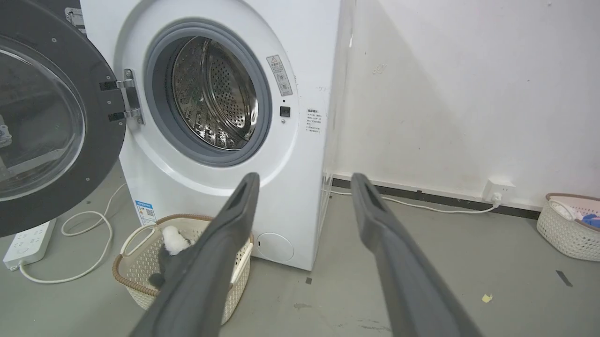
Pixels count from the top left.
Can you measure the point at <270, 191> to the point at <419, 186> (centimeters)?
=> 75.2 centimeters
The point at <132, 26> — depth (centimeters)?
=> 50.4 centimeters
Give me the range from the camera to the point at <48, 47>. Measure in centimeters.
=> 40.8 centimeters
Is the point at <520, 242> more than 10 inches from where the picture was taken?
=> yes
